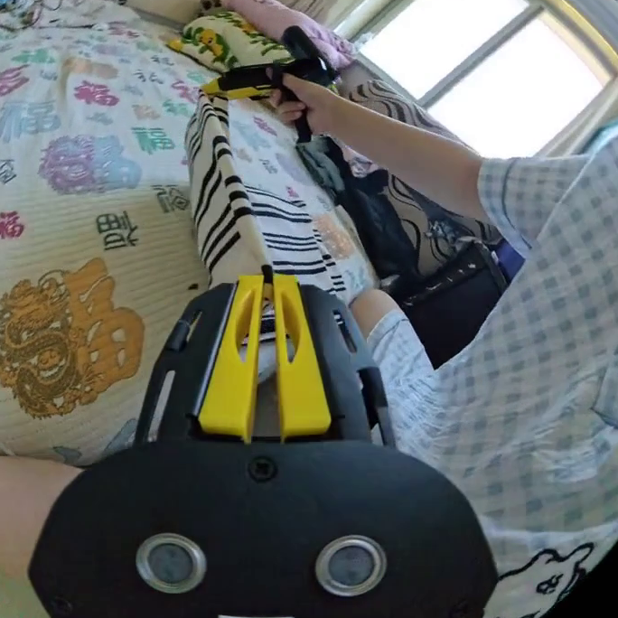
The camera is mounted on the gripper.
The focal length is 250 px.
Give me the range from the camera to point <140, 290>. Reply in plain English.
28.5 cm.
Checking: how far is point <405, 209> from point <55, 185>? Reply in plain English.
About 118.0 cm apart.
Give me the range from the camera to point <435, 320>. Reply in plain English.
Point <435, 320> sits about 75.6 cm away.
Please tell me the depth of point <304, 356> as seen from the camera. Reply in plain English.
Close to 8.3 cm.
How far away from the viewer does point <55, 185> sit? Reply in plain English.
Its depth is about 22.1 cm.
How far off is point <125, 326> from whoever took this picture? Reply in plain English.
Approximately 25.8 cm.
